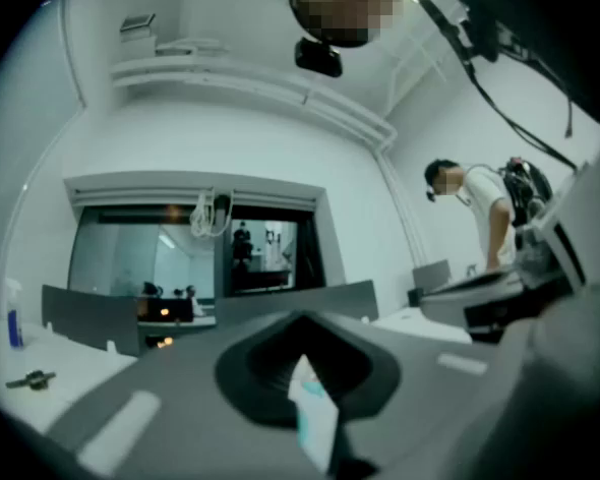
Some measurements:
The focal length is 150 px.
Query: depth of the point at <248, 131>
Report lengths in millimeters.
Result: It's roughly 1112 mm from the lens.
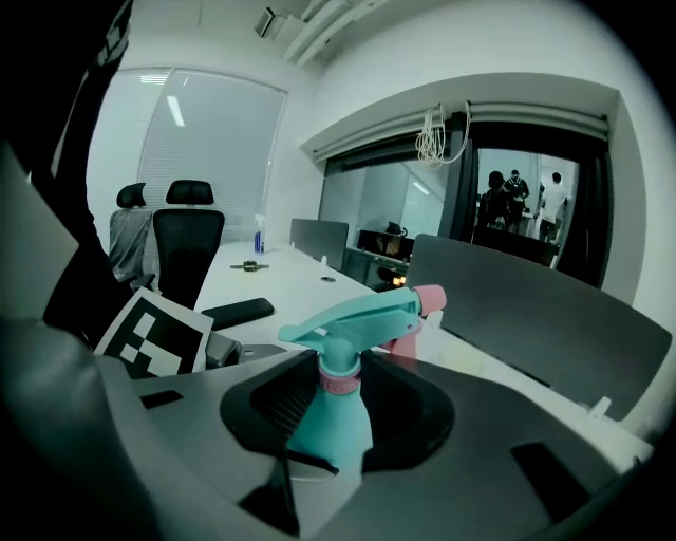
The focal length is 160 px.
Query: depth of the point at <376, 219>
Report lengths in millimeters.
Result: It's roughly 1911 mm from the lens.
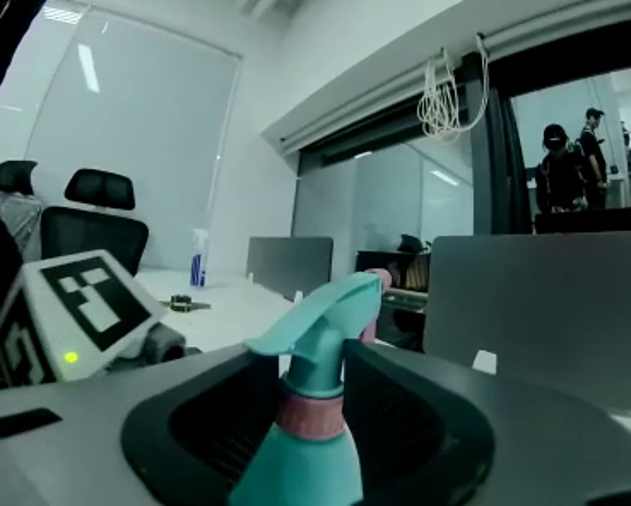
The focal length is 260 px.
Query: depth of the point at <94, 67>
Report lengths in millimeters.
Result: It's roughly 1048 mm from the lens.
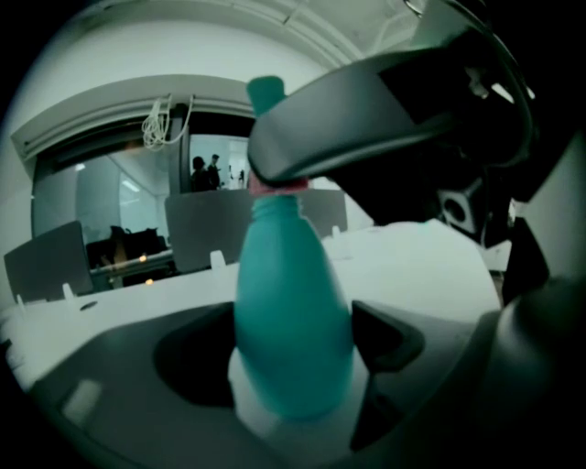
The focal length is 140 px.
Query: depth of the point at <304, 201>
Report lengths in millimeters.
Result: It's roughly 578 mm from the lens.
